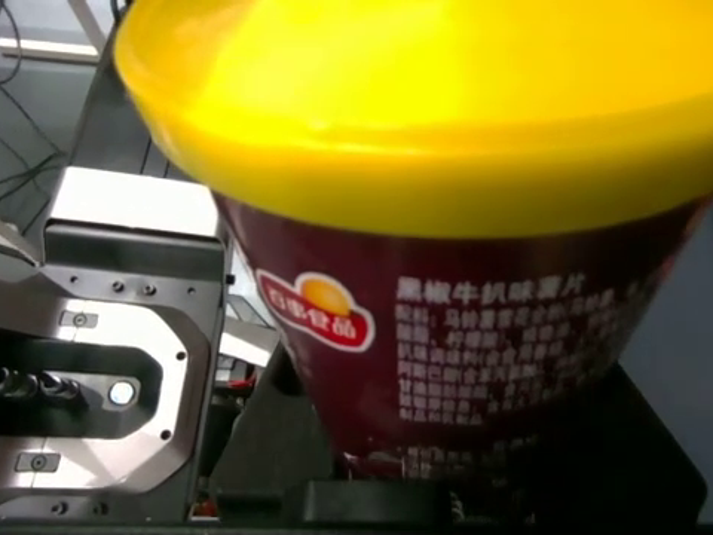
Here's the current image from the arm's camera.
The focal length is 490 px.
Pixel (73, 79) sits 150.7cm from the camera.
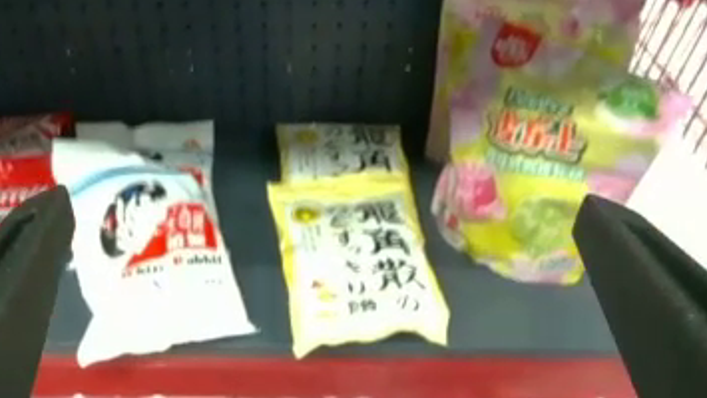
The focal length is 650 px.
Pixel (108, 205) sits 50.1cm from the camera.
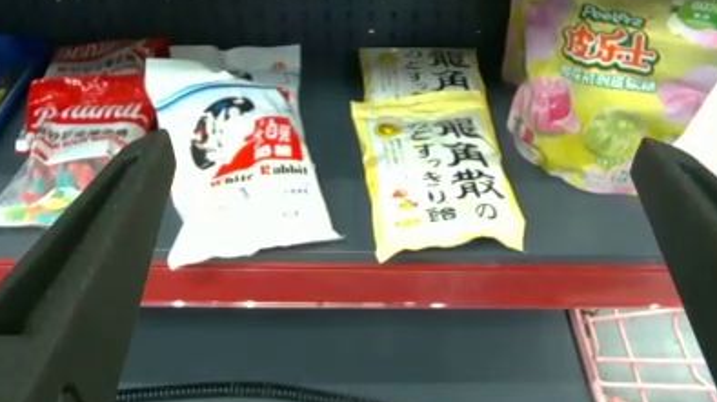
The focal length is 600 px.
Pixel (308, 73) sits 62.6cm from the camera.
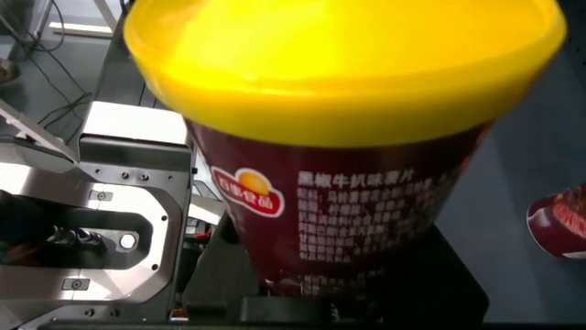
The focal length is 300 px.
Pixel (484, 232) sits 29.8cm from the camera.
